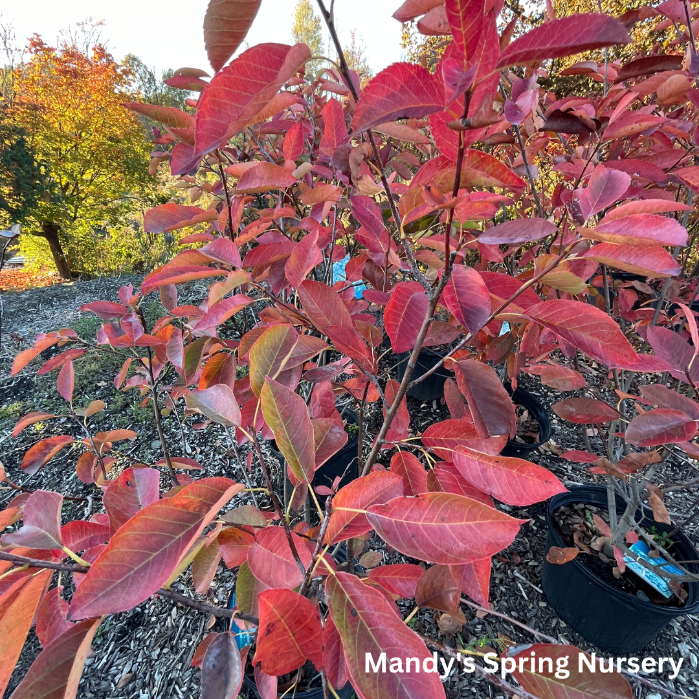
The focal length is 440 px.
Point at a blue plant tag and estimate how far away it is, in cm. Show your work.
Location: (650, 574)
Edges: (630, 546), (672, 595)
Apparent size = √((672 - 630)² + (595 - 546)²) = 65 px
Actual size ≈ 8.6 cm
Distance = focal length × actual size / apparent size = 440 × 8.6 / 65 = 58.2 cm
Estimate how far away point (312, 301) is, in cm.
38.0
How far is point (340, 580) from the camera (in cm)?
29.3
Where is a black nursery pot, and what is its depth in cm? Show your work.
Location: (336, 460)
Edges: (312, 486), (358, 416)
Apparent size = √((358 - 312)² + (486 - 416)²) = 84 px
Actual size ≈ 16.6 cm
Distance = focal length × actual size / apparent size = 440 × 16.6 / 84 = 87.0 cm
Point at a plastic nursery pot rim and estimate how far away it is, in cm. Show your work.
Location: (538, 416)
Edges: (526, 452), (529, 391)
Apparent size = √((529 - 526)² + (452 - 391)²) = 61 px
Actual size ≈ 12.8 cm
Distance = focal length × actual size / apparent size = 440 × 12.8 / 61 = 92.3 cm
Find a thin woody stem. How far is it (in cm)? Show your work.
Location: (277, 503)
Edges: (252, 430), (305, 575)
Apparent size = √((305 - 252)² + (575 - 430)²) = 154 px
Actual size ≈ 11.8 cm
Distance = focal length × actual size / apparent size = 440 × 11.8 / 154 = 33.7 cm
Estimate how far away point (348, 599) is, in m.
0.29
